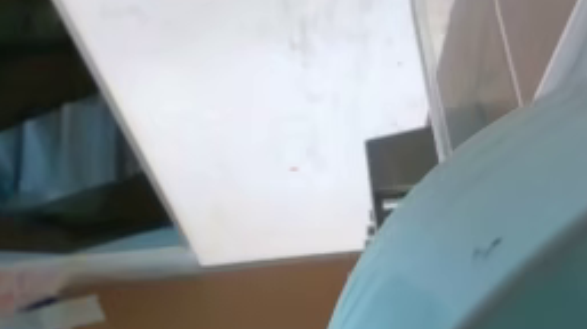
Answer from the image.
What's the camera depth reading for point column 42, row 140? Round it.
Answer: ~1.2 metres
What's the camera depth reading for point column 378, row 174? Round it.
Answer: ~0.6 metres
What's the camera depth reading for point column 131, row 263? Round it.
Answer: ~1.3 metres
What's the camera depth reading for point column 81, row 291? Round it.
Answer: ~1.3 metres
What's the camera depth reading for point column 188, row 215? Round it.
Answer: ~1.1 metres
